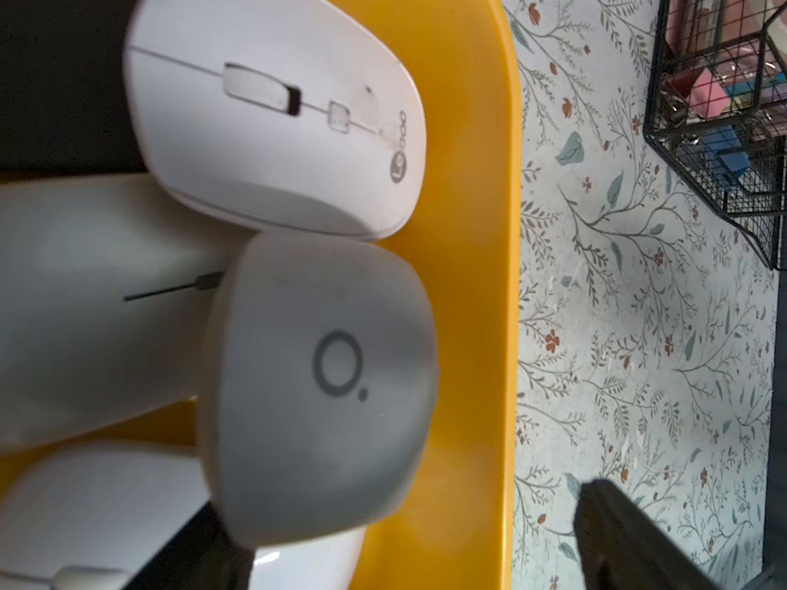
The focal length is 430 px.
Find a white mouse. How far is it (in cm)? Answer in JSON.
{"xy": [275, 104], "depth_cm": 9.4}
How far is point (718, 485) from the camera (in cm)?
45.9
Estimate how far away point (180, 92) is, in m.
0.083
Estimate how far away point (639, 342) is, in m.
0.337
